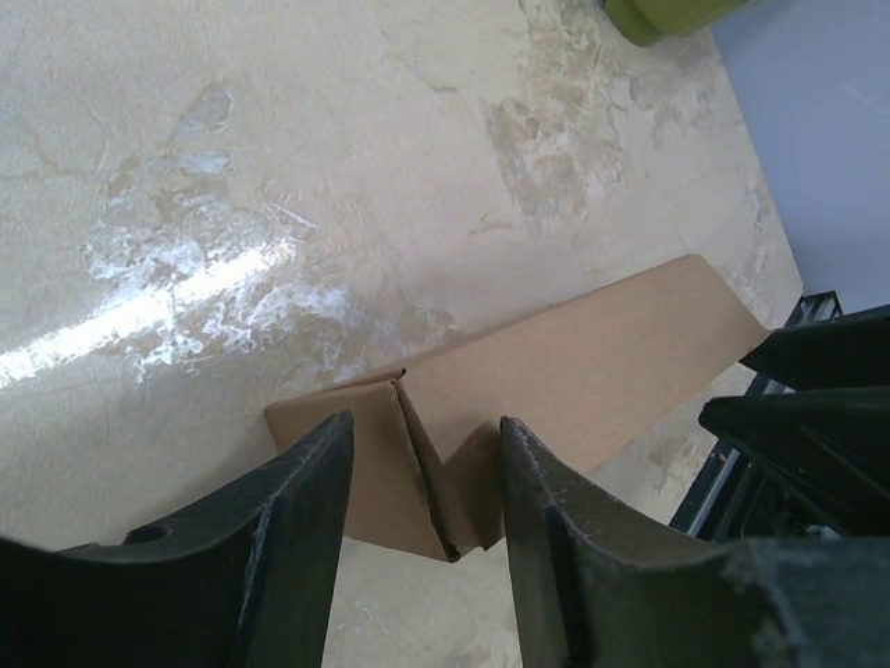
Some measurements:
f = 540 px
the box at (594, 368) sideways correction: 0.06 m to the right.
approach-axis distance from fingertips to the box: 0.03 m.
